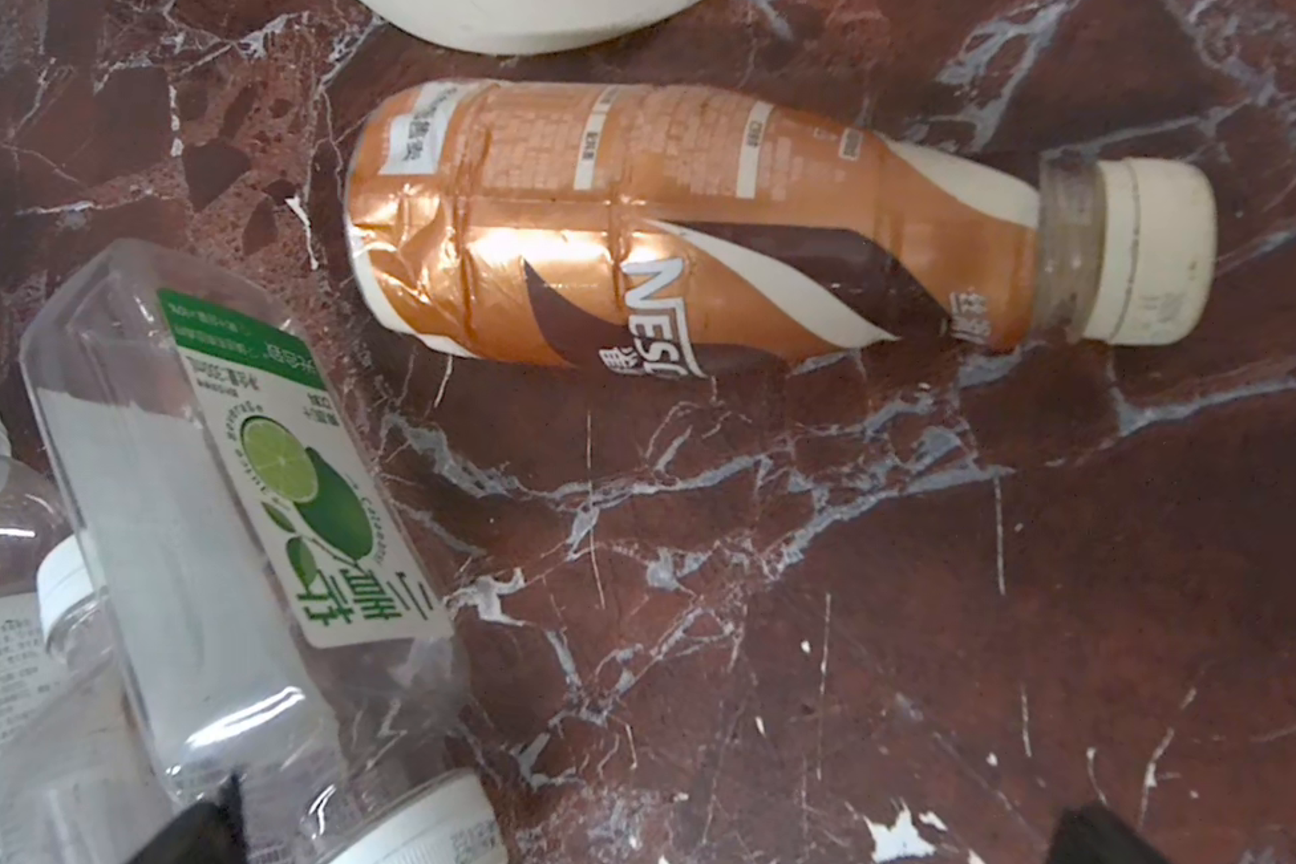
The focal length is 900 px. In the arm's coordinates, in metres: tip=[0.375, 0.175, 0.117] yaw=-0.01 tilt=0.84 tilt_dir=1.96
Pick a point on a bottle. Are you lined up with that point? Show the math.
Bottle: pixel (661, 231)
Spot straight below the gripper: (827, 731)
Offset right in the picture ≈ -0.013 m
Offset up in the picture ≈ 0.085 m
Picture right, in the arm's axes = (cos(yaw), sin(yaw)) = (cos(-0.01), sin(-0.01)) = (1.000, -0.010)
Picture up, in the arm's axes = (-sin(yaw), cos(yaw)) = (0.010, 1.000)
Move = offset right · picture right + offset up · picture up = -0.013 · (1.000, -0.010) + 0.085 · (0.010, 1.000) = (-0.012, 0.085) m
Goal = tip + move = (0.375, 0.175) + (-0.012, 0.085) = (0.363, 0.260) m
Distance to move = √((-0.012)² + 0.085²) = 0.086 m
Lined up (within 0.02 m)? 0.086 ≥ 0.02, so no
